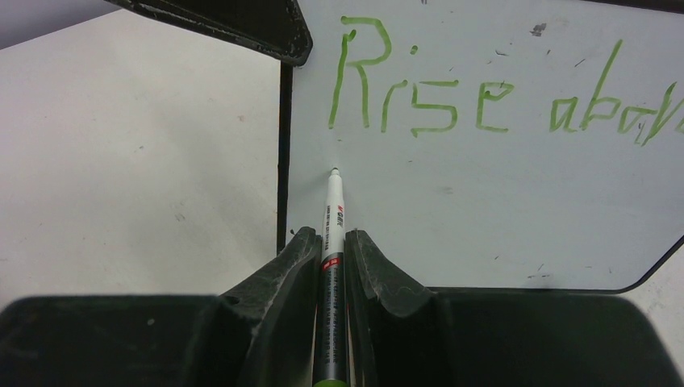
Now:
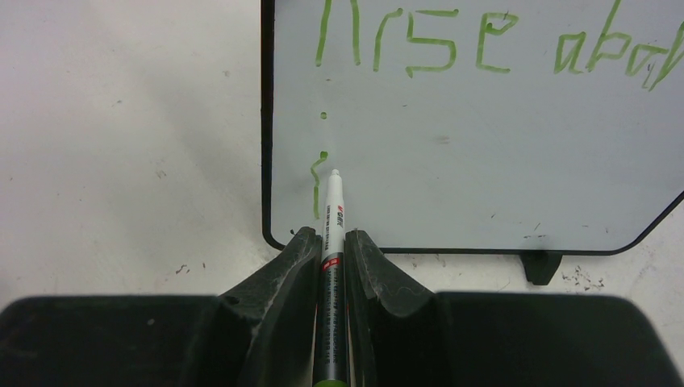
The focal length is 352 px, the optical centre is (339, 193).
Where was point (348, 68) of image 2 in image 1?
[358, 131]
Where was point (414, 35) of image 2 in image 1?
[419, 101]
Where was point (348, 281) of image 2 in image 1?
on the gripper
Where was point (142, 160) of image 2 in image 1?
[161, 203]
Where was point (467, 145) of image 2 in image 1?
[470, 195]
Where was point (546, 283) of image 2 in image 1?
hidden
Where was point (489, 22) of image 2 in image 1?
[487, 90]
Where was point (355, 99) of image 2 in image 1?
[364, 157]
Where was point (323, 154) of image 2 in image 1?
hidden
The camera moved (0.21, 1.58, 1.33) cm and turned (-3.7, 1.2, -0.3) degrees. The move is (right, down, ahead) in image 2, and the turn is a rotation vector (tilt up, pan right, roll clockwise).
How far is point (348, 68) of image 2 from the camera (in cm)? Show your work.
Same point in image 1: (358, 131)
Lens distortion: small
Corrected for the turn = (358, 131) rotated by (3.7, -1.2, 0.3) degrees = (351, 107)
Parallax in y = 107 - 68 = 39 px
Pixels from centre = 107 - 193 = -86 px
Depth = (focal length · move down - pixels from centre · move ahead) / parallax = (352 · 1.58 - (-86) · 1.33) / 39 = (556.16 - (-114.38)) / 39 = 670.54 / 39 = 17.2 cm
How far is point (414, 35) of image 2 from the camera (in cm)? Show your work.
Same point in image 1: (419, 101)
Lens distortion: small
Corrected for the turn = (419, 101) rotated by (3.7, -1.2, 0.3) degrees = (413, 77)
Parallax in y = 77 - 35 = 42 px
Pixels from centre = 77 - 193 = -116 px
Depth = (focal length · move down - pixels from centre · move ahead) / parallax = (352 · 1.58 - (-116) · 1.33) / 42 = (556.16 - (-154.28)) / 42 = 710.44 / 42 = 16.9 cm
